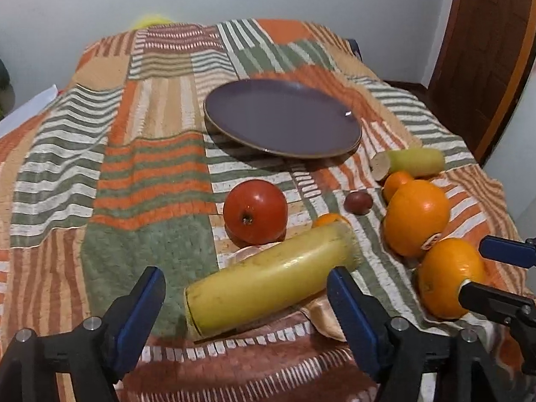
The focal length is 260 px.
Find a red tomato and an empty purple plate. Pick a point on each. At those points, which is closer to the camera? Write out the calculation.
Red tomato: pixel (256, 211), depth ≈ 18.0 cm
Empty purple plate: pixel (282, 118), depth ≈ 31.2 cm
Compare the depths: 18.0 < 31.2
Closer to the camera: red tomato
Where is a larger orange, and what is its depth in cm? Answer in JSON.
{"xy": [415, 217], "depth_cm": 17.3}
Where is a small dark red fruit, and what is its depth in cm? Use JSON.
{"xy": [359, 202], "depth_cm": 21.7}
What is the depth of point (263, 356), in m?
0.14
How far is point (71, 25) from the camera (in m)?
0.87
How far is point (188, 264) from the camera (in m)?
0.18
